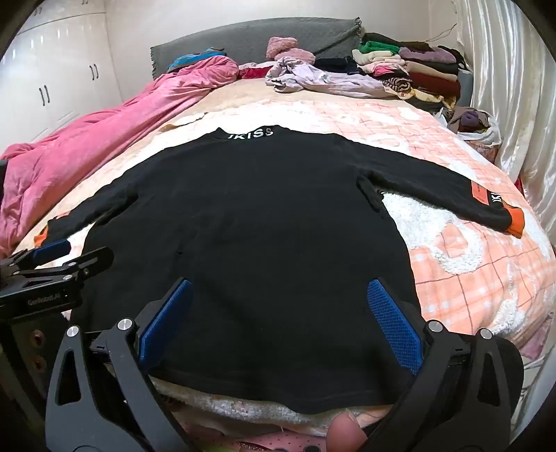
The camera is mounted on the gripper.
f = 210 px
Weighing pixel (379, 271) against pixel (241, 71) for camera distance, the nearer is pixel (379, 271).
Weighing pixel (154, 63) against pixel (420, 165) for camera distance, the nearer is pixel (420, 165).
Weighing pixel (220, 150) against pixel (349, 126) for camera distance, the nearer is pixel (220, 150).
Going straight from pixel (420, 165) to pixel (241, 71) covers 1741 mm.
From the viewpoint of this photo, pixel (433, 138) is 423 mm away.
